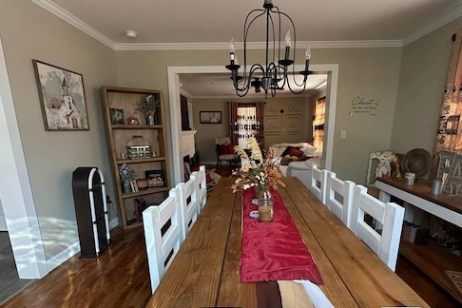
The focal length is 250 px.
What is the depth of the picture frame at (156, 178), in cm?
345.5
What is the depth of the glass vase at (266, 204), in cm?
138.0
